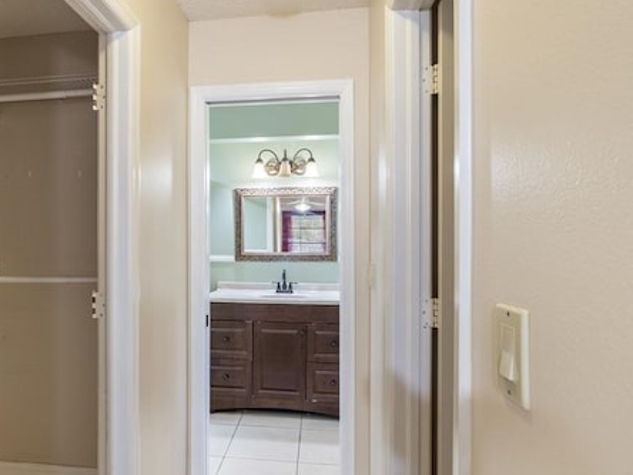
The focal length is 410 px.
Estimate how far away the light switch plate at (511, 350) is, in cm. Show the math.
Edge pixels: (512, 305), (514, 403)
Actual size ≈ 13.5 cm
Size in the image = √((514 - 512)² + (403 - 305)²) = 98 px
Distance = focal length · actual size / size in the image = 410 · 13.5 / 98 = 56.5 cm
